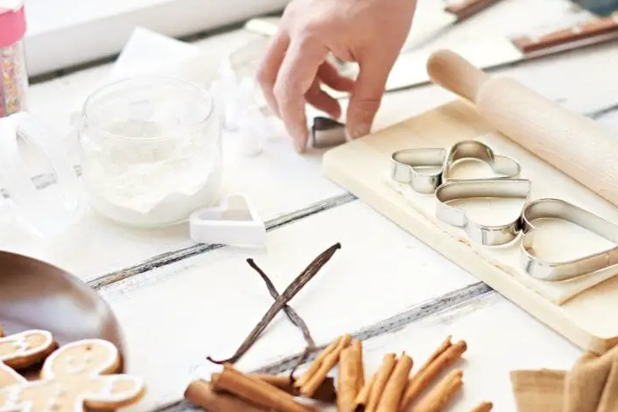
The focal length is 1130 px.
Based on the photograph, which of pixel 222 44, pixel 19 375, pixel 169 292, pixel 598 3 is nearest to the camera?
pixel 19 375

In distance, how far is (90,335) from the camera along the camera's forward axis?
0.96m

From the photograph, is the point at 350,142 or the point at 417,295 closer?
the point at 417,295

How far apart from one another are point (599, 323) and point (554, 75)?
51 centimetres

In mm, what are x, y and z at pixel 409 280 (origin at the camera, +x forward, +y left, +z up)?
(1087, -97, -72)

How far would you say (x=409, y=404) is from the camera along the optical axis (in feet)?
3.08

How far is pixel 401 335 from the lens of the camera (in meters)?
1.02

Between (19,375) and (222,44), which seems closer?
(19,375)

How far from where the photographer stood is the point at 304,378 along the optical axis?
948 millimetres

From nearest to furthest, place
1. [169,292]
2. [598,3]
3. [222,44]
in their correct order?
[169,292]
[222,44]
[598,3]

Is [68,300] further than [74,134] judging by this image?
No

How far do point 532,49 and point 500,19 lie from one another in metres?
0.11

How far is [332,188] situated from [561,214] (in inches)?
9.9

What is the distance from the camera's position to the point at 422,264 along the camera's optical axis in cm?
111

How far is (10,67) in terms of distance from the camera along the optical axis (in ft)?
4.01

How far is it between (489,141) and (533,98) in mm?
66

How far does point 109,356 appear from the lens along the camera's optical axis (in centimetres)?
90

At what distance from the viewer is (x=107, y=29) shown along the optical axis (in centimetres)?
145

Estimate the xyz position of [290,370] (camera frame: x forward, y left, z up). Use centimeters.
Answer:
(98, 2, -14)

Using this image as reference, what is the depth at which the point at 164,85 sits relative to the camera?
122 cm

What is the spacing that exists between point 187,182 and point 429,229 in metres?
0.25

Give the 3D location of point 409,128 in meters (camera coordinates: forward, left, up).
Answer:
(1.27, -0.11, 0.09)

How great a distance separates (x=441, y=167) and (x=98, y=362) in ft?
1.51
